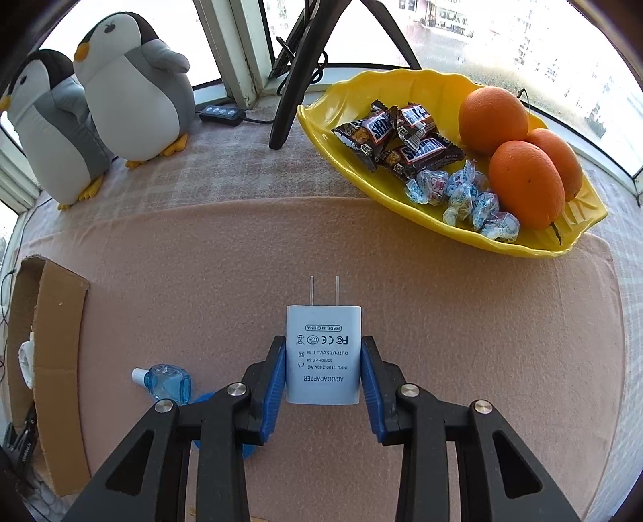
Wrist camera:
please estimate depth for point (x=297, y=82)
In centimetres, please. Roughly 15.3 cm from the viewpoint.
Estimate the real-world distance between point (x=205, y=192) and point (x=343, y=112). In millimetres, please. That's roughly 139 mm.
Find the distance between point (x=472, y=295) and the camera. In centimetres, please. Looks like 15.1 cm.
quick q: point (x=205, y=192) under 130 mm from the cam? no
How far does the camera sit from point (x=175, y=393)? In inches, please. 5.2 in from the camera.
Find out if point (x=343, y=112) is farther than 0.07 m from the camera yes
